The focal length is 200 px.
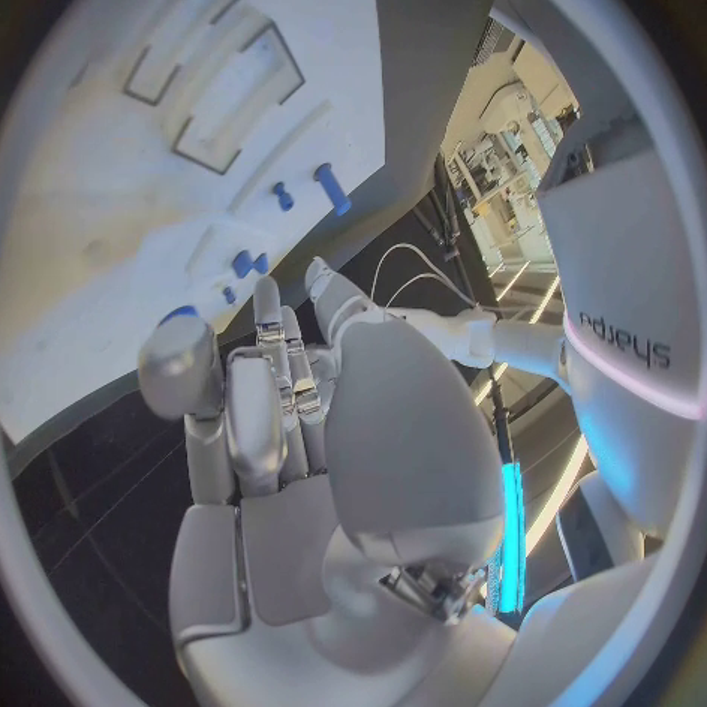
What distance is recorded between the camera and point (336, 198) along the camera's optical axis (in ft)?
0.55

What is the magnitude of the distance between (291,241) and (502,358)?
1.602 feet

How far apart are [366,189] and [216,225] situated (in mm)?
241

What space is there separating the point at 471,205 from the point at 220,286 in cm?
373.0

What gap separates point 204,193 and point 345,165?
154 millimetres

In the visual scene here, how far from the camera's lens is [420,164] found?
1.045ft

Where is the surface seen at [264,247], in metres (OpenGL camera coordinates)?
(-0.111, 0.107, -0.225)

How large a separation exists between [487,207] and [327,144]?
3.58 metres

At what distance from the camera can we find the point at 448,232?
0.63 m

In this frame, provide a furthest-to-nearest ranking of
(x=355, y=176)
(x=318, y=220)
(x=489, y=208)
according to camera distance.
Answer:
1. (x=489, y=208)
2. (x=318, y=220)
3. (x=355, y=176)

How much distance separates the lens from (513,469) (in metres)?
0.47

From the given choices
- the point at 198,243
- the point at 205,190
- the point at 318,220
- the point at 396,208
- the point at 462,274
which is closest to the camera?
the point at 205,190

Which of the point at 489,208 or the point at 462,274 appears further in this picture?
the point at 489,208

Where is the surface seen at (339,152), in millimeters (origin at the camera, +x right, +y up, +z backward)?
(-13, 163, -164)

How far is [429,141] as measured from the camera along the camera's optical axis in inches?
9.92

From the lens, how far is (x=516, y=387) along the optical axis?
118.29 inches

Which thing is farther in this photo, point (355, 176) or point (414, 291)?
point (414, 291)

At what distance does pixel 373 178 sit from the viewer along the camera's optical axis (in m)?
0.27

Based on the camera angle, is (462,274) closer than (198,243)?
No

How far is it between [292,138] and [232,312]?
0.944ft

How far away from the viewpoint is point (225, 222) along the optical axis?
141 millimetres

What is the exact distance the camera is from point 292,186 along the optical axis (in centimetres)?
16.4

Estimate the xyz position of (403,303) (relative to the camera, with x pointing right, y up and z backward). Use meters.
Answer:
(0.181, 0.144, -0.707)
